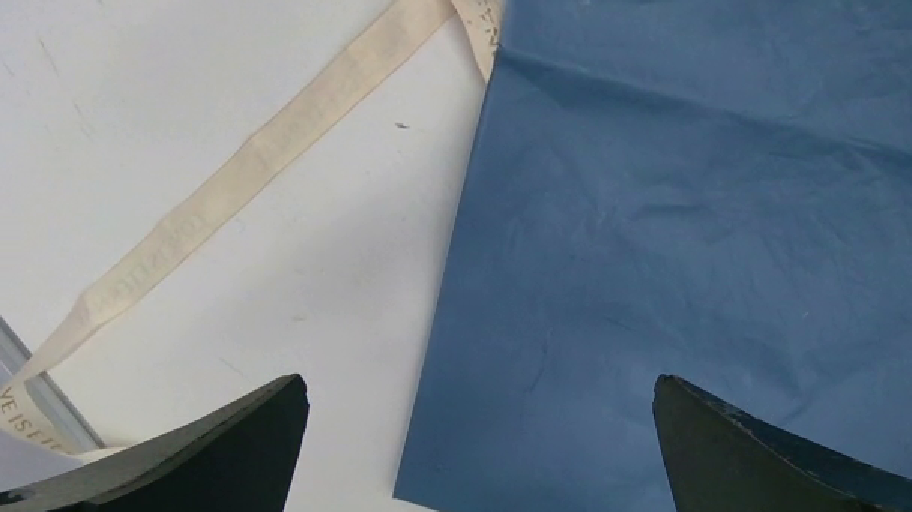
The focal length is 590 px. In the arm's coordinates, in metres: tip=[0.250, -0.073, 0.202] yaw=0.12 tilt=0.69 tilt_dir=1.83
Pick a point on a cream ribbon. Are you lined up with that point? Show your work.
Cream ribbon: at (385, 45)
Where the gripper would land if lowered vertically: (528, 294)
Gap right in the image ≈ -0.075 m
Gap up in the image ≈ 0.129 m
Image right, in the arm's axes = (cos(yaw), sin(yaw)) = (cos(0.12), sin(0.12)) = (0.993, 0.120)
Image up, in the arm's axes = (-sin(yaw), cos(yaw)) = (-0.120, 0.993)
Move = gap right × image right + gap up × image up = -0.075 × (0.993, 0.120) + 0.129 × (-0.120, 0.993) = (-0.090, 0.119) m
New position = tip + move = (0.250, -0.073) + (-0.090, 0.119) = (0.160, 0.046) m
Length of the move = √((-0.090)² + 0.119²) = 0.149 m
Lined up (within 0.02 m)? 0.149 ≥ 0.02, so no
